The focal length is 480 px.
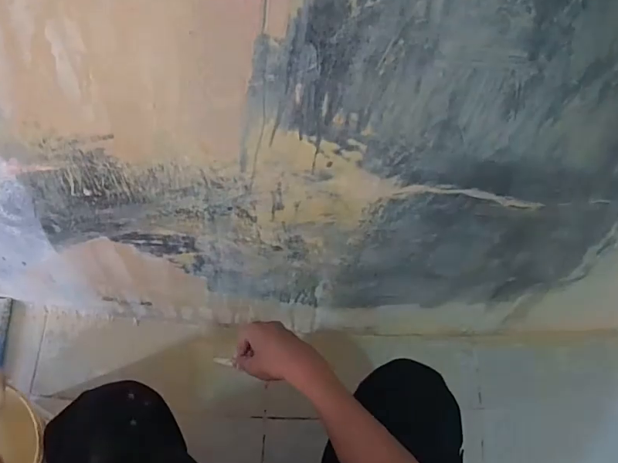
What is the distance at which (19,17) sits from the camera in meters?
0.288

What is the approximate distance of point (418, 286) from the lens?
0.686 meters

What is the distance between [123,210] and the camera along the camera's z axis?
1.682 feet

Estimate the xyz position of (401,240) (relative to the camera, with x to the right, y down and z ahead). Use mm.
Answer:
(113, 12, 574)

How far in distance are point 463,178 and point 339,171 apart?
0.444 feet

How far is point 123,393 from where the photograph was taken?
0.502 m

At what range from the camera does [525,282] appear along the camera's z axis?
712 millimetres

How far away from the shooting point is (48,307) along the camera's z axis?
2.475 ft

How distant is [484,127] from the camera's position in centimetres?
41.7

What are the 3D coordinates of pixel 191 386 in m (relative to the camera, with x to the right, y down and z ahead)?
(-0.180, 0.256, 0.734)

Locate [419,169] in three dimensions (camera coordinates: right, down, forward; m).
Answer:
(0.113, -0.059, 0.467)

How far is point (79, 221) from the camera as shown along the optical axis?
0.528 metres

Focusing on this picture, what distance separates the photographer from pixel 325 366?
497mm
